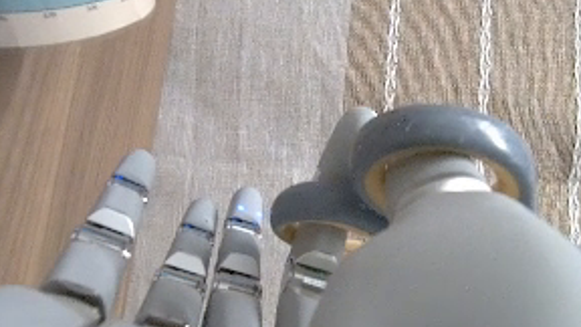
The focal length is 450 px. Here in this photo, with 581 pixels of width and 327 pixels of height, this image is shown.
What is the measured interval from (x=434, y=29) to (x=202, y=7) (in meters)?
0.287

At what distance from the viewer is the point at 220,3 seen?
1.981ft

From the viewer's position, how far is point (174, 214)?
54.5cm

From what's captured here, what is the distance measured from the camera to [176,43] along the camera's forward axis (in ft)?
1.967

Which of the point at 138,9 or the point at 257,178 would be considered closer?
the point at 138,9

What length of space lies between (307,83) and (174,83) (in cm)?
16.7

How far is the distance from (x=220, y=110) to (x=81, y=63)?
0.183 meters

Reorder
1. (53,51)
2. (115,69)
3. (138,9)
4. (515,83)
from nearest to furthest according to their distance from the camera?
1. (138,9)
2. (53,51)
3. (115,69)
4. (515,83)

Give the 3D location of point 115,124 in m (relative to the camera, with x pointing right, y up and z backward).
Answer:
(-0.179, 0.034, -0.481)

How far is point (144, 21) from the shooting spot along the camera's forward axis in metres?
0.530

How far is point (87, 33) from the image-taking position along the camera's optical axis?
0.217 metres

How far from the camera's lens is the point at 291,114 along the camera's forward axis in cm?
55.9

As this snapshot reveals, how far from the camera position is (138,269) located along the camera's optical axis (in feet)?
1.751

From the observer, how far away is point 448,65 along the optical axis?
0.545 metres

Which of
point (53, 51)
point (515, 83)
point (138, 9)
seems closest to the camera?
point (138, 9)

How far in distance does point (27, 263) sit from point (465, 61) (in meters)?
0.490

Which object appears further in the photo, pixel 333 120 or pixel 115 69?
pixel 333 120

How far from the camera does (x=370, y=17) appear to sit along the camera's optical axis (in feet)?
1.878

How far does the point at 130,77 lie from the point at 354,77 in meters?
0.253

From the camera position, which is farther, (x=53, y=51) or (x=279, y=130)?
(x=279, y=130)

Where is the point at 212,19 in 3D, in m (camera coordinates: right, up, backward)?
(-0.096, 0.161, -0.600)

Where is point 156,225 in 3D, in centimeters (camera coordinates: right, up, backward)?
(-16.2, -7.2, -54.5)

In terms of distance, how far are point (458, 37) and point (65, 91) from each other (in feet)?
1.396
